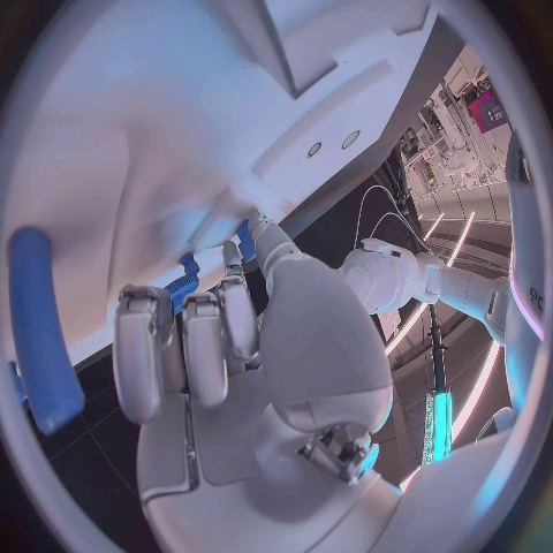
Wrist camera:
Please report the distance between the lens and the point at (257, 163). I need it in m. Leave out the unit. 0.092
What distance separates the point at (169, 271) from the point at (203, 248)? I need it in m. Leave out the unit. 0.042
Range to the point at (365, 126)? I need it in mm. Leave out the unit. 109
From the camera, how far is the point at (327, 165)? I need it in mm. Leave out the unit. 147
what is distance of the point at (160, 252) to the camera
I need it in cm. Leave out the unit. 9.7
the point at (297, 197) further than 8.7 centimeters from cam Yes
